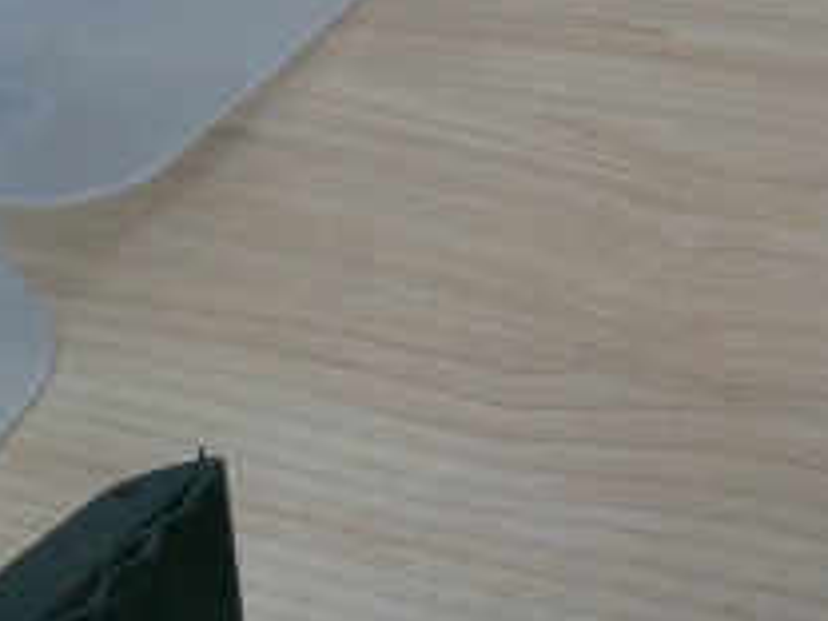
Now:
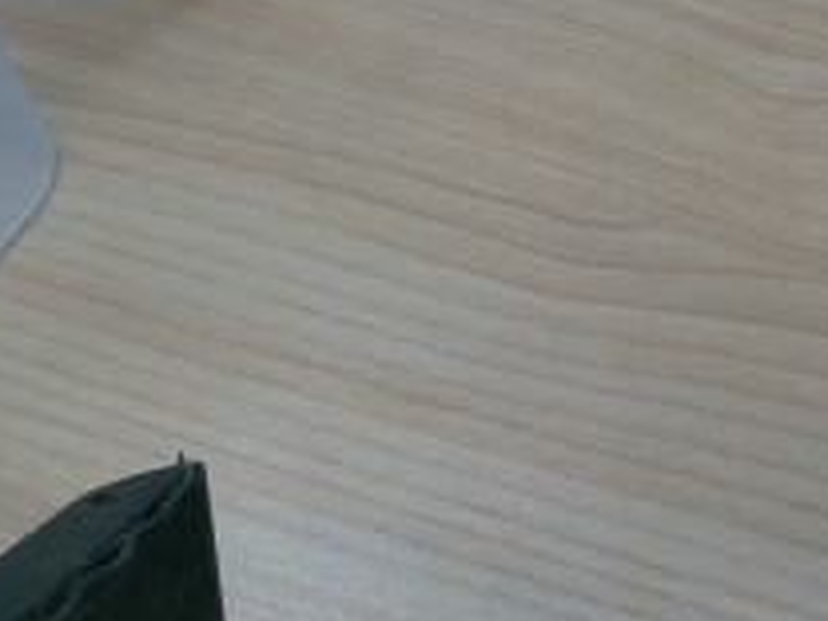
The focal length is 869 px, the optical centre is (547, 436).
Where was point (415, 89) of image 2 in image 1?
[370, 263]
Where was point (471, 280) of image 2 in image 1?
[425, 429]
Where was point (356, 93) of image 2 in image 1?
[318, 270]
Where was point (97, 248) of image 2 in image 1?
[92, 422]
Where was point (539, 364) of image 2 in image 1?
[487, 500]
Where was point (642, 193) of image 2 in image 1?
[572, 341]
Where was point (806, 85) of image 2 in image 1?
[709, 237]
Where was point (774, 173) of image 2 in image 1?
[685, 316]
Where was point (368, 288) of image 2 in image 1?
[334, 442]
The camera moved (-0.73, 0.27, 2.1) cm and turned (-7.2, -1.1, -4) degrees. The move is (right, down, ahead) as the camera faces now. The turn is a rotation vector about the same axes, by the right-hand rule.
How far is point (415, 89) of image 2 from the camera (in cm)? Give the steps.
Match in image 1: (370, 263)
Lens distortion: small
Without the rotation = (370, 263) rotated by (7.2, 1.1, 4) degrees = (398, 135)
Parallax in y = 135 - 89 = 46 px
Pixels from centre = 135 - 436 = -301 px
Depth = (focal length * move down - pixels from centre * move ahead) / parallax = (869 * 0.27 - (-301) * 2.1) / 46 = (234.63 - (-632.1)) / 46 = 866.73 / 46 = 18.8 cm
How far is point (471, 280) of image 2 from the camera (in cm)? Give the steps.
Match in image 1: (425, 429)
Lens distortion: small
Without the rotation = (425, 429) rotated by (7.2, 1.1, 4) degrees = (446, 311)
Parallax in y = 311 - 280 = 31 px
Pixels from centre = 311 - 436 = -125 px
Depth = (focal length * move down - pixels from centre * move ahead) / parallax = (869 * 0.27 - (-125) * 2.1) / 31 = (234.63 - (-262.5)) / 31 = 497.13 / 31 = 16.0 cm
